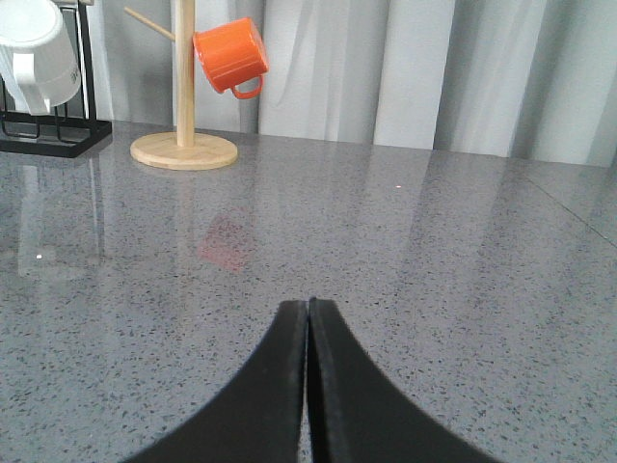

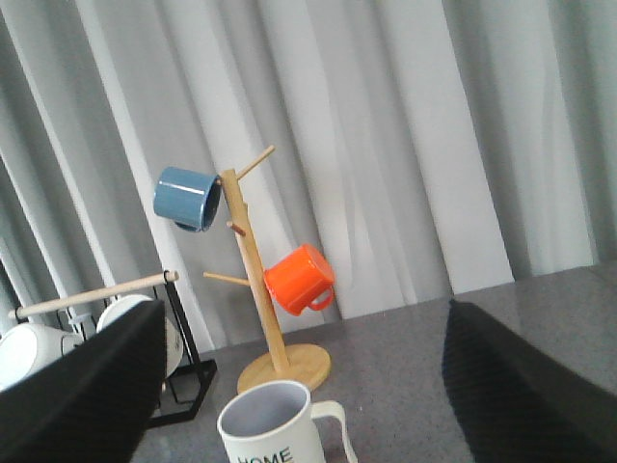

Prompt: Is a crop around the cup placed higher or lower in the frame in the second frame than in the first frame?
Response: lower

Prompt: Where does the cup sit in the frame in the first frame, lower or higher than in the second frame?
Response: higher

